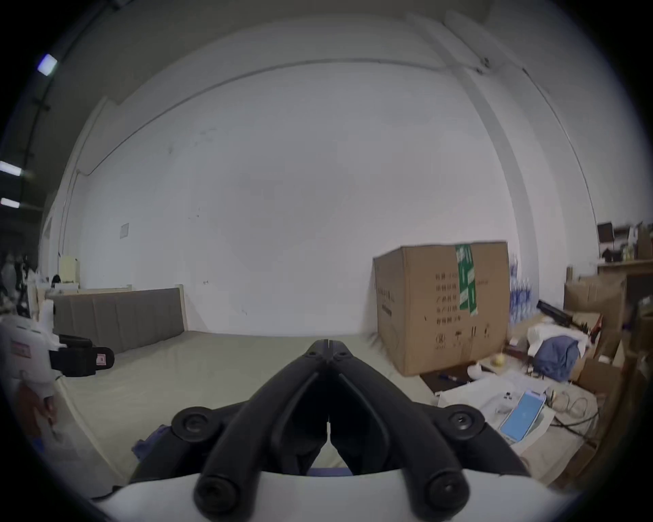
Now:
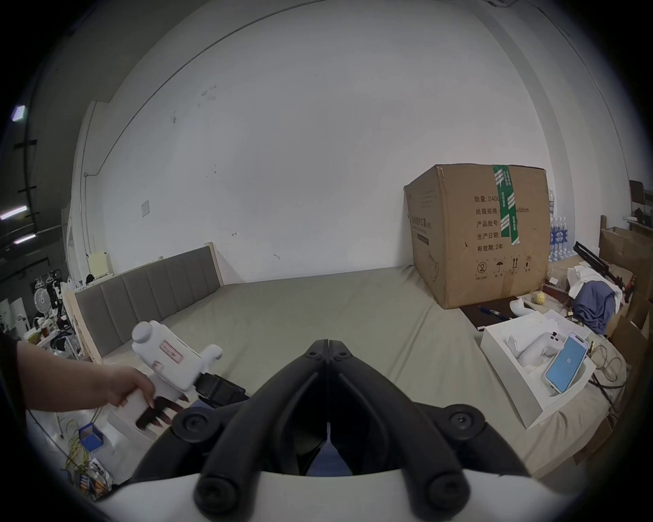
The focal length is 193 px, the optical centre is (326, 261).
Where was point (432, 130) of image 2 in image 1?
[404, 205]
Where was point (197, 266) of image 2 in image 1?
[165, 305]
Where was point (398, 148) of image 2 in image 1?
[371, 221]
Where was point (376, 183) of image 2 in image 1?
[347, 253]
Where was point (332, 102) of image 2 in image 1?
[318, 170]
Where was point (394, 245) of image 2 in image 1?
[359, 313]
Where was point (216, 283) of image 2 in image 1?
[181, 327]
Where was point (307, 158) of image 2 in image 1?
[286, 222]
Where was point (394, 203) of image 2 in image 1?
[363, 273]
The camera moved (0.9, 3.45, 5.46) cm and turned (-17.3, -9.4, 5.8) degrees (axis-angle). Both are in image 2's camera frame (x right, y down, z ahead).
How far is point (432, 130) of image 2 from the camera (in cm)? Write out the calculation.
In image 1: (404, 205)
Lens distortion: too large to triangulate
Estimated depth ~ 92.9 cm
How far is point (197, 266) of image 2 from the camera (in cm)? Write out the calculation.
In image 1: (165, 305)
Lens distortion: too large to triangulate
Estimated depth ~ 125.2 cm
